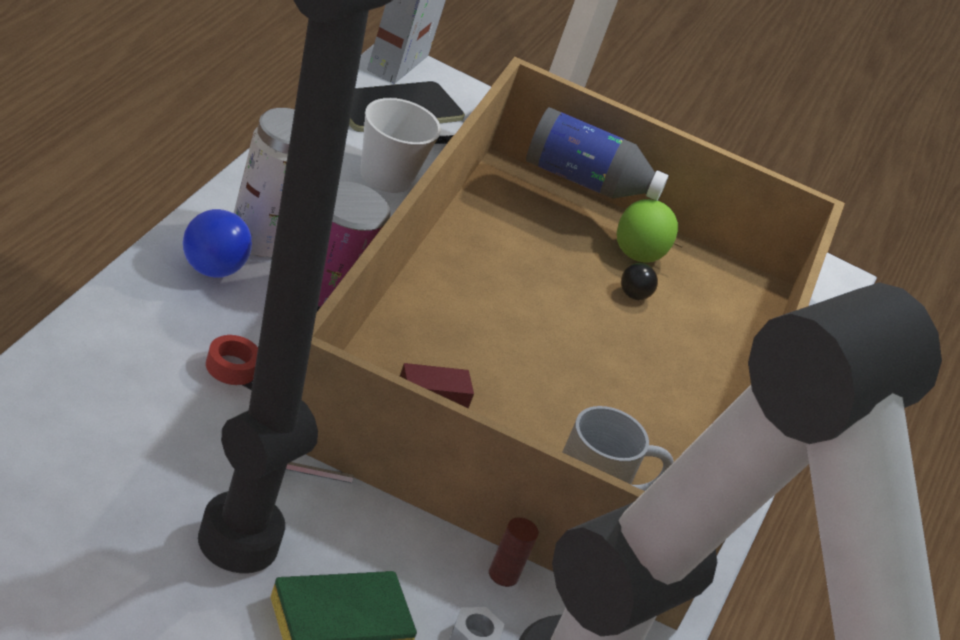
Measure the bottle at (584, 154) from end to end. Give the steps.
Actual size ≈ 15.1 cm
Opposite edges: (534, 133), (662, 187)
Size in the image = √((662 − 534)² + (187 − 133)²) = 139 px
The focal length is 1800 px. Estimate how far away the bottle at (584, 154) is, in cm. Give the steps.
Distance from the camera = focal length × actual size / size in the image = 1800 × 15.1 / 139 = 195.5 cm
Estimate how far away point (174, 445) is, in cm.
157.1
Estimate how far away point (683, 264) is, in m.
2.006
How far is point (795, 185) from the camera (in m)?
1.973
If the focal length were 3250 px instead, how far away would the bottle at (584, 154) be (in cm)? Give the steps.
Distance from the camera = focal length × actual size / size in the image = 3250 × 15.1 / 139 = 353.1 cm
